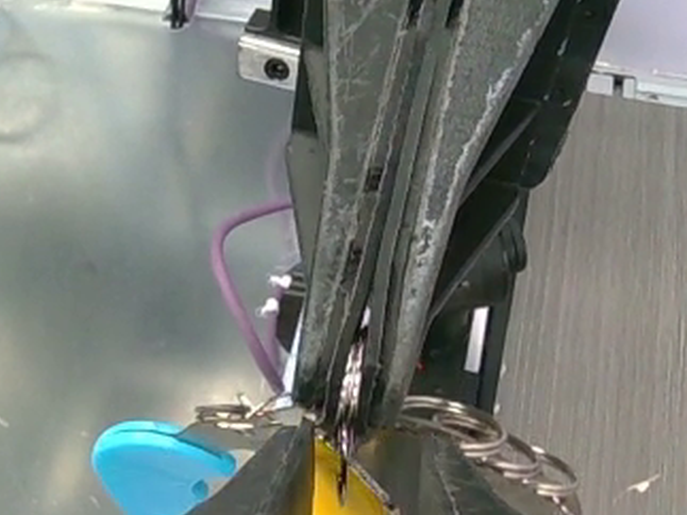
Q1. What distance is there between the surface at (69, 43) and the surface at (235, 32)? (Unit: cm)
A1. ~13.8 centimeters

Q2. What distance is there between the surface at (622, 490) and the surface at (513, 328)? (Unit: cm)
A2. ~12.9 centimeters

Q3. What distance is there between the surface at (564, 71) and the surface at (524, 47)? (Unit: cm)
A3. ~4.2 centimeters

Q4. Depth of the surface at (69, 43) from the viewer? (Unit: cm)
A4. ~72.3 centimeters

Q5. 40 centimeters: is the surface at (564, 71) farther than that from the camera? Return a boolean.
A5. false

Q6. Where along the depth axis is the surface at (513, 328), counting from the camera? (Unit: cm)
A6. ~56.5 centimeters

